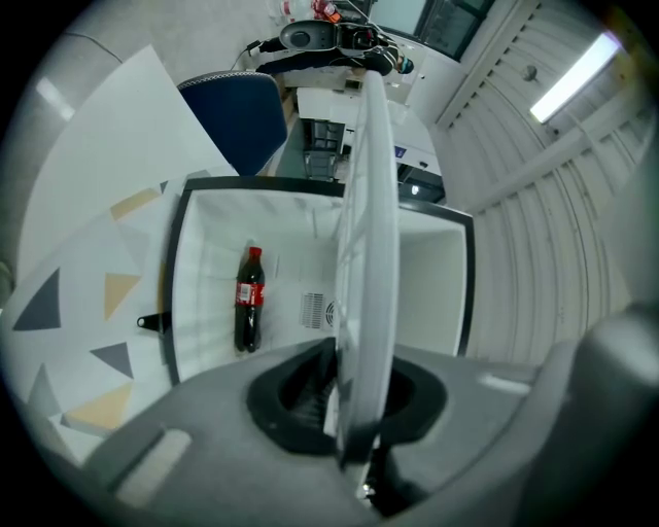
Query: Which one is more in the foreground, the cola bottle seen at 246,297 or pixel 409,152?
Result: cola bottle seen at 246,297
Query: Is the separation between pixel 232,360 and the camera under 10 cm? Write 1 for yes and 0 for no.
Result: 0
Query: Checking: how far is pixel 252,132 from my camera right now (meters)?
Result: 0.431
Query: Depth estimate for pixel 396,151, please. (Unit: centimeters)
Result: 323.7
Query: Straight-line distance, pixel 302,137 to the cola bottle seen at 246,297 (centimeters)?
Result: 366.3
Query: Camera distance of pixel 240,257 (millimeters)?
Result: 323
